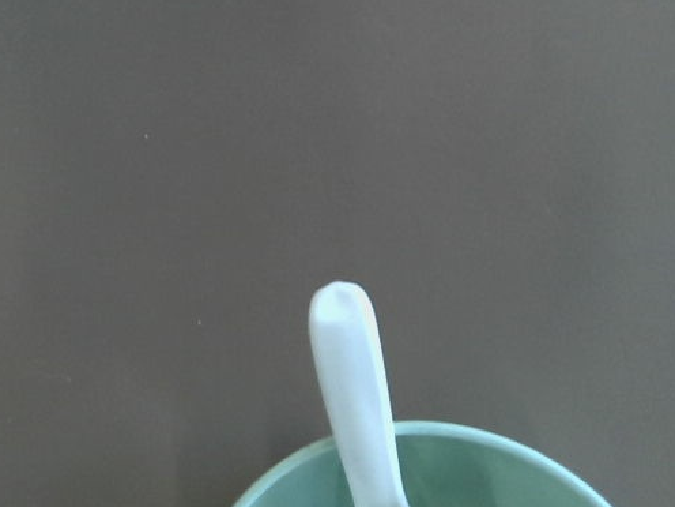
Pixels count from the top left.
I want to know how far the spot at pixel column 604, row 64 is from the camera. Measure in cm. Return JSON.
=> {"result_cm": 22.2}
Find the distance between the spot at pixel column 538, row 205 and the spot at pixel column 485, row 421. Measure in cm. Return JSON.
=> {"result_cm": 7.8}
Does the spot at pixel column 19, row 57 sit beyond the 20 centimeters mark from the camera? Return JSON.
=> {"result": true}
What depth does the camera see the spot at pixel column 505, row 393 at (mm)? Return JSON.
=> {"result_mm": 223}
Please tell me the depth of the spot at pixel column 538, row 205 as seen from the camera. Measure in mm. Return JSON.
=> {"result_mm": 224}
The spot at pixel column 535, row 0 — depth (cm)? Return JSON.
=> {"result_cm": 22.6}
